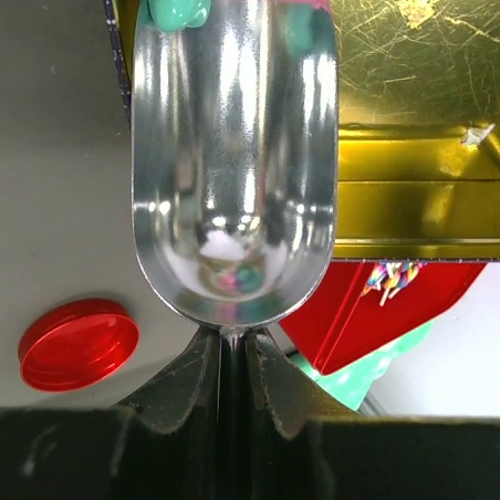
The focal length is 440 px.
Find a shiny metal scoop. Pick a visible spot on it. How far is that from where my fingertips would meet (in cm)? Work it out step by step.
Where the fingertips would meet: at (235, 328), depth ≈ 14.9 cm
Shiny metal scoop: at (236, 102), depth ≈ 9.8 cm
Ahead = object depth - fingertip depth = 9.8 - 14.9 = -5.1 cm
Right of the fingertips ≈ 0.1 cm
Down from the fingertips ≈ -5.8 cm
Straight-line distance = sqrt(ahead^2 + right^2 + down^2) = sqrt((-5.1)^2 + 0.1^2 + (-5.8)^2) = 7.7 cm
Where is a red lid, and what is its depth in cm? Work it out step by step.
Position in the image: (83, 340)
Edges: (21, 372), (130, 318)
Size in the image = sqrt((130 - 21)^2 + (372 - 318)^2) = 122 px
True size ≈ 6.2 cm
Distance from the camera = focal length * true size / size in the image = 440 * 6.2 / 122 = 22.4 cm
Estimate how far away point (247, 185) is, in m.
0.102
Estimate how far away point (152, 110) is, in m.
0.099
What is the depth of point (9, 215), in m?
0.174
